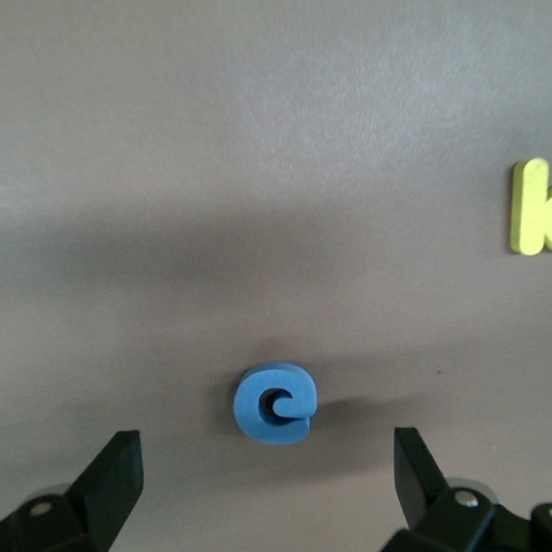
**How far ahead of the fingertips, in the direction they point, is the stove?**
I don't see any stove in this image.

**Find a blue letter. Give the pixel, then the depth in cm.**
(275, 403), 16.8 cm

